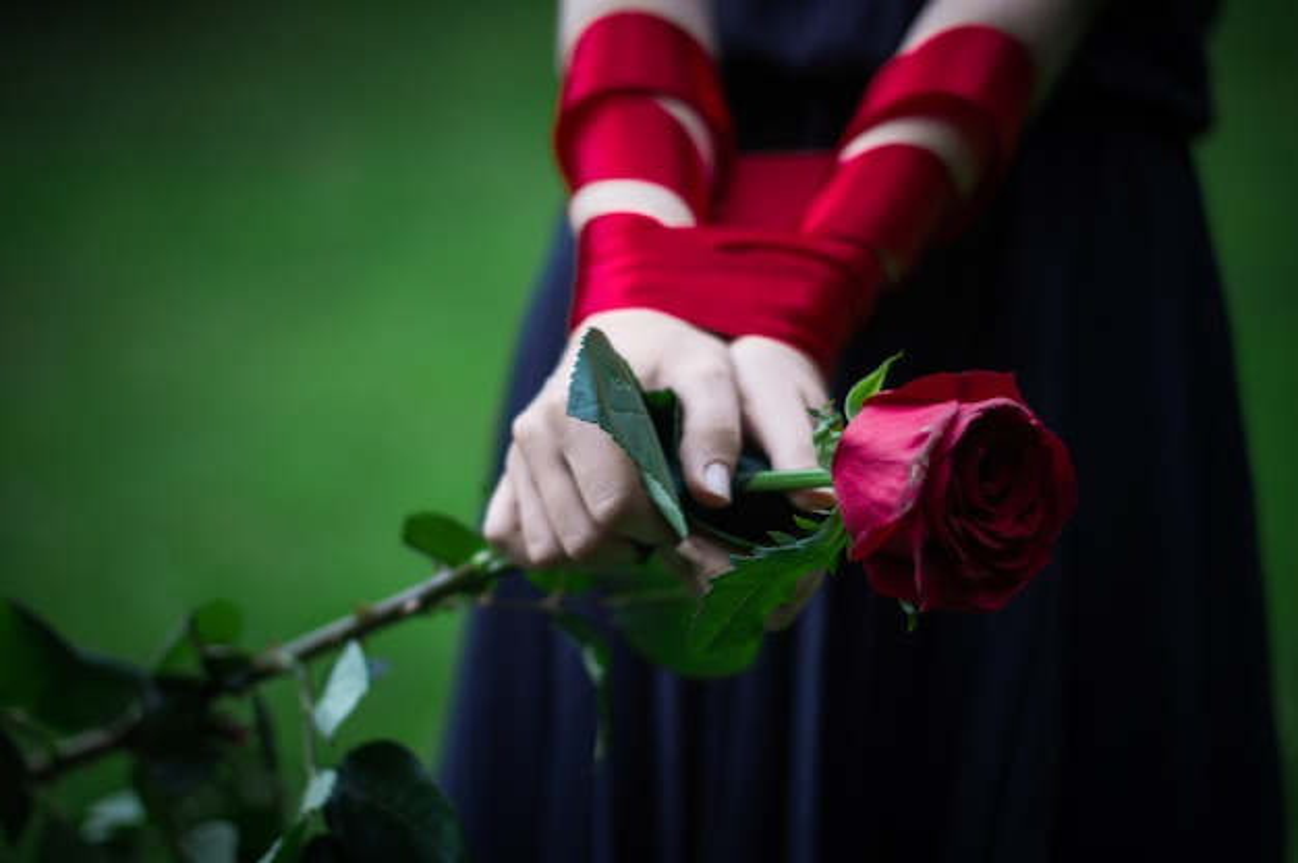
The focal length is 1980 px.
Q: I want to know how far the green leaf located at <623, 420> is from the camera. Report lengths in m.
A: Maybe 0.709 m.
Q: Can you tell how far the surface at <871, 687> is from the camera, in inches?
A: 37.5 in.
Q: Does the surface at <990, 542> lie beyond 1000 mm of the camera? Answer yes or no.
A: no
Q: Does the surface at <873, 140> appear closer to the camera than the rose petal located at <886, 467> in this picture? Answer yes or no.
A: no
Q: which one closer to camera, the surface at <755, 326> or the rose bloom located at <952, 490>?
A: The rose bloom located at <952, 490> is the nearer one.
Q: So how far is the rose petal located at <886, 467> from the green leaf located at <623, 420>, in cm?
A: ~10.9 cm
